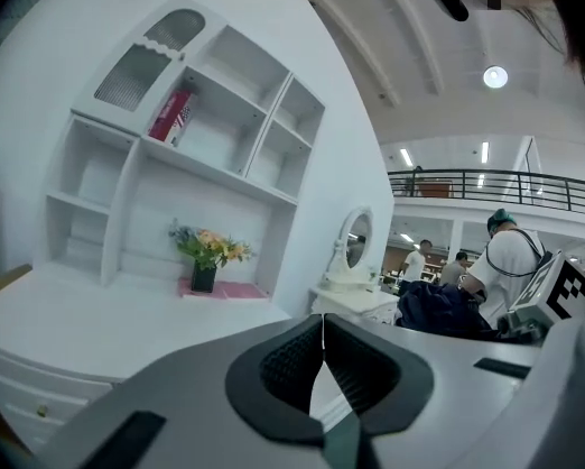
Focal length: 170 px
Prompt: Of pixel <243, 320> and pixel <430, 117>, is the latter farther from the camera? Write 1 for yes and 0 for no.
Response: 1

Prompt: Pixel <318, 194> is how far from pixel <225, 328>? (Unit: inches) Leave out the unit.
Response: 41.3

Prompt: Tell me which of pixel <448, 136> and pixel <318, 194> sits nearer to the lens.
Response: pixel <318, 194>

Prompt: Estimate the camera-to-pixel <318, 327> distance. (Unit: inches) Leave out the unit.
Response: 3.7

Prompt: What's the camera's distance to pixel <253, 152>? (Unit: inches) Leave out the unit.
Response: 26.3

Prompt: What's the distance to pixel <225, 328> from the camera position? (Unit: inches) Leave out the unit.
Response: 19.7

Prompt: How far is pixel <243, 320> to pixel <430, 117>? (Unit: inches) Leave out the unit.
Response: 245.0

